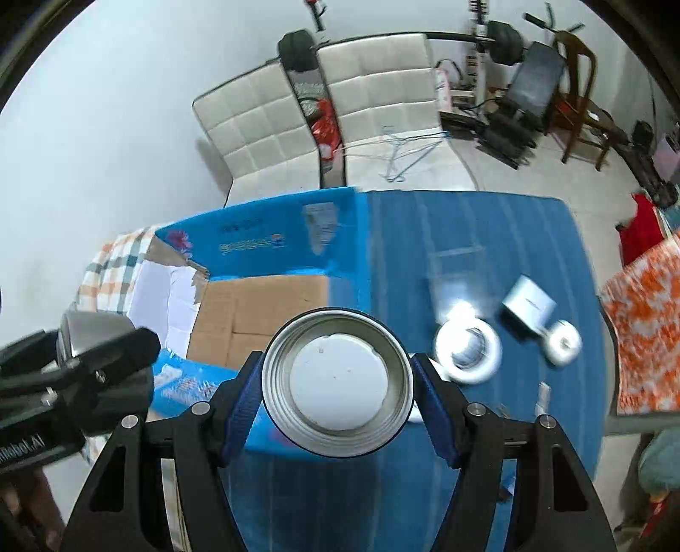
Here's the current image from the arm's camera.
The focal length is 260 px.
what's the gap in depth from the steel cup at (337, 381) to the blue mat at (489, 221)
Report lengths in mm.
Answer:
222
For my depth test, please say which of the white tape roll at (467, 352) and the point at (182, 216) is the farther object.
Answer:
point at (182, 216)
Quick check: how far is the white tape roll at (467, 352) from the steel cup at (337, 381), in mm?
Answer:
207
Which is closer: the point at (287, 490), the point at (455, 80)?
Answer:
point at (287, 490)
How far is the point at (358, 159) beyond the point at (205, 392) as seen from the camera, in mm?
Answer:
599
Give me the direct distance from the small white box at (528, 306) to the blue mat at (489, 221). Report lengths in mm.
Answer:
142
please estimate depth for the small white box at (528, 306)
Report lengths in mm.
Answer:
244
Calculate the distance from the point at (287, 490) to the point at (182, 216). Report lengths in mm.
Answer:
1086
